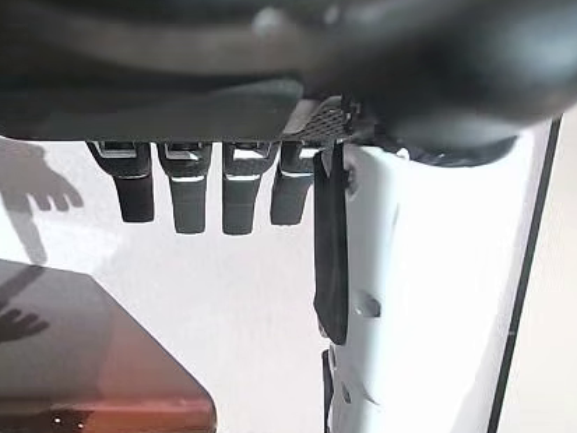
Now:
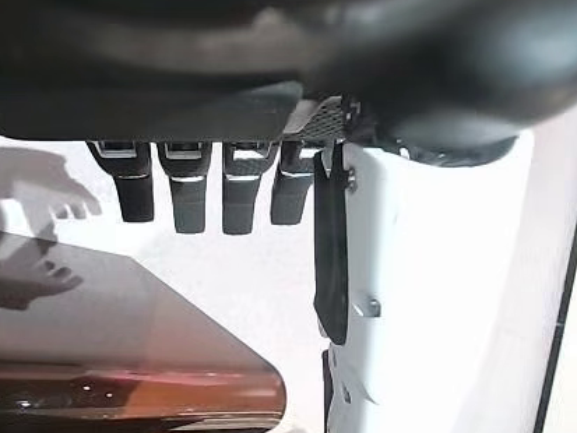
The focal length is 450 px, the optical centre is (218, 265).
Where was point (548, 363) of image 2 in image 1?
[502, 371]
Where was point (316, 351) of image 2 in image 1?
[275, 362]
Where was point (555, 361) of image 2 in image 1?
[508, 369]
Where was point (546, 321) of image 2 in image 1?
[501, 331]
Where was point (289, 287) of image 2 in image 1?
[249, 301]
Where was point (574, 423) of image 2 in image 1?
[525, 429]
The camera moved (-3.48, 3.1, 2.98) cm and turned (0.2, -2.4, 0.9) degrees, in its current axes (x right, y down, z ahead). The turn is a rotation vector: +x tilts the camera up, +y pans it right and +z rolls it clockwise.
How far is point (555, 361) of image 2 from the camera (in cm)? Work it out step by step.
In image 1: (508, 369)
Lens distortion: small
With the camera's turn undone = (508, 369) rotated by (-0.2, 2.4, -0.9) degrees = (537, 369)
Parallax in x = 537 - 555 = -18 px
Pixels from centre = 537 - 218 = 319 px
Depth = (focal length * move right - pixels from centre * move ahead) / parallax = (450 * (-3.48) - 319 * 2.98) / (-18) = (-1566 - 950.62) / (-18) = -2516.62 / (-18) = 139.8 cm
